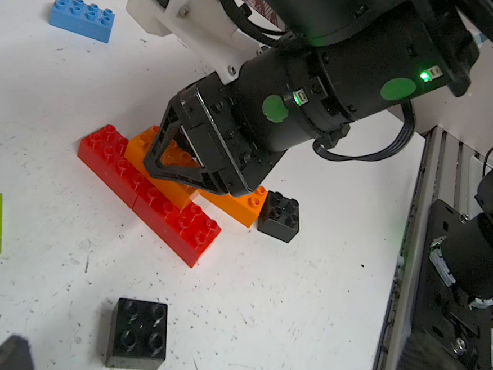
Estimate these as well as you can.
Planning a pinch grasp on the black square lego located at column 139, row 321: how wide is it? Answer in a sentence. Answer: In reality, the black square lego located at column 139, row 321 is 33 millimeters wide.
Can you tell me which is farther away, the orange brick located at column 139, row 150 or the black square lego located at column 139, row 321? Answer in a sentence. Answer: Of the orange brick located at column 139, row 150 and the black square lego located at column 139, row 321, the one farther from the camera is the orange brick.
dist the black square lego located at column 139, row 321 to the orange brick located at column 139, row 150? Answer in a sentence. Answer: A string stretched from the black square lego located at column 139, row 321 to the orange brick located at column 139, row 150 would measure 119 millimeters.
